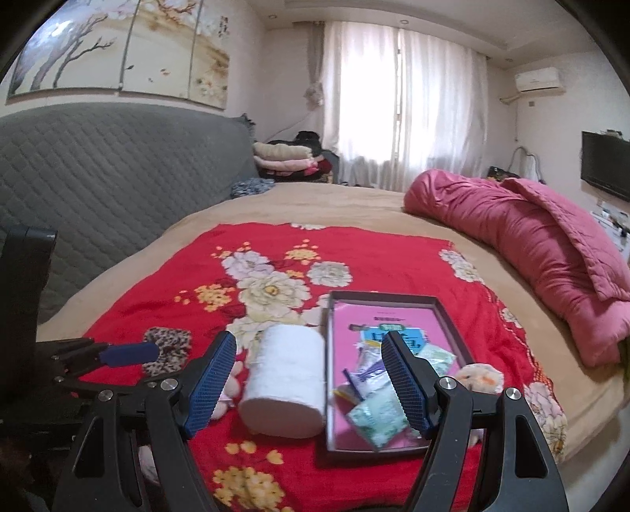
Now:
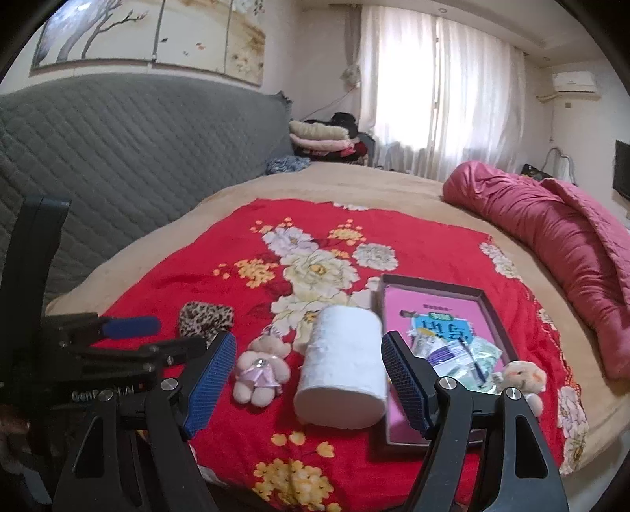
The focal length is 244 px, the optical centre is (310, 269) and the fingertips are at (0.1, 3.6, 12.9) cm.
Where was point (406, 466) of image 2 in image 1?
[351, 471]
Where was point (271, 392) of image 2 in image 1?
[224, 406]
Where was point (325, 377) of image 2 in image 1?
[261, 389]
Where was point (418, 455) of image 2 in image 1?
[364, 461]
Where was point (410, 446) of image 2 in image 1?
[355, 453]
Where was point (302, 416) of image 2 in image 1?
[251, 426]
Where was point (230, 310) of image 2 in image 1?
[188, 333]
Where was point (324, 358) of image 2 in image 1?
[262, 373]
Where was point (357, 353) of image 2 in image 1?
[293, 367]
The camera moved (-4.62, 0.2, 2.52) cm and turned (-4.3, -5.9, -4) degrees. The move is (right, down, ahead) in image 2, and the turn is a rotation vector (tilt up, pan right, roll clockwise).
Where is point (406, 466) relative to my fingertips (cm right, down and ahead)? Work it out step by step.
Same point in image 1: (351, 471)
Lens distortion: too large to triangulate
Depth by eye ≈ 17.0 cm
Right of the camera ≈ 9.6 cm
Down from the camera ≈ 19.7 cm
Offset = (right, down, depth) - fingertips = (9.6, 19.7, 17.0) - (0.1, 3.6, 12.9) = (9.5, 16.1, 4.1) cm
Between the fingers? no
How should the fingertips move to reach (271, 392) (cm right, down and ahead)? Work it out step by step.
Same point in image 1: (224, 406)
Lens distortion: too large to triangulate
Depth by eye ≈ 24.3 cm
Right of the camera ≈ -4.3 cm
Down from the camera ≈ 13.6 cm
Offset = (right, down, depth) - fingertips = (-4.3, 13.6, 24.3) - (0.1, 3.6, 12.9) = (-4.4, 10.0, 11.4) cm
Between the fingers? no
